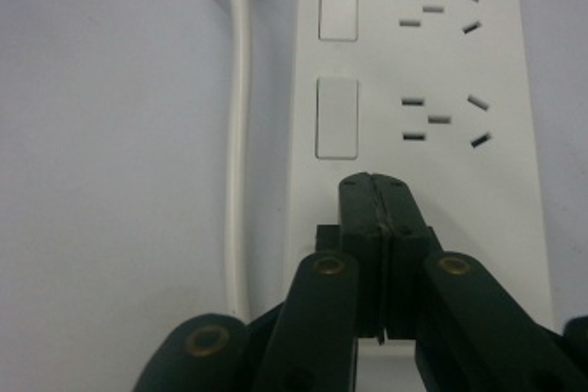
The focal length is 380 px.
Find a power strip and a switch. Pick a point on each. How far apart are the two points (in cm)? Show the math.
Power strip: at (413, 112), depth ~ 13.2 cm
Switch: at (336, 89), depth ~ 13.3 cm
Offset across the image ~ 2.8 cm
Depth offset = 13.3 - 13.2 = 0.1 cm
Total distance = sqrt(offset across the image**2 + depth offset**2) = sqrt(2.8**2 + 0.1**2) = 2.8 cm
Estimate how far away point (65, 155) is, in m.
0.152
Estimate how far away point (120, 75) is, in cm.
16.0
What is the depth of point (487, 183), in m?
0.127
